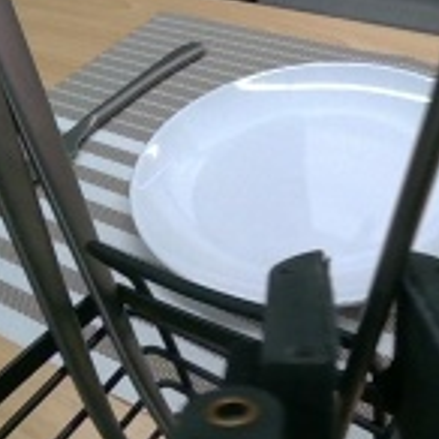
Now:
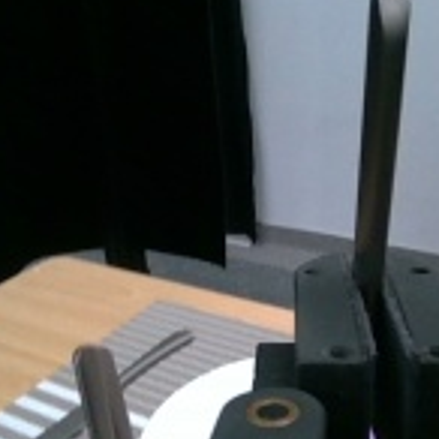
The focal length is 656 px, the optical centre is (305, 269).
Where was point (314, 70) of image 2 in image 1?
out of view
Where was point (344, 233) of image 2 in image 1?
out of view
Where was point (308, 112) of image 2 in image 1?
out of view
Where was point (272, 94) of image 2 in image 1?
out of view
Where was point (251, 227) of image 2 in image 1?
out of view
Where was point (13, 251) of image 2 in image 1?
out of view
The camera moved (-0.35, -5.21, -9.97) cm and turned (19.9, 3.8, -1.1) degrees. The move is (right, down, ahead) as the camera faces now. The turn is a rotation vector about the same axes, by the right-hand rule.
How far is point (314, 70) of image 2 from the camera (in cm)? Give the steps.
In image 1: out of view, so can't triangulate
Estimated depth ≈ 193.5 cm
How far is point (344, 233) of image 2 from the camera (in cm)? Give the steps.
In image 1: out of view, so can't triangulate
Estimated depth ≈ 213.0 cm
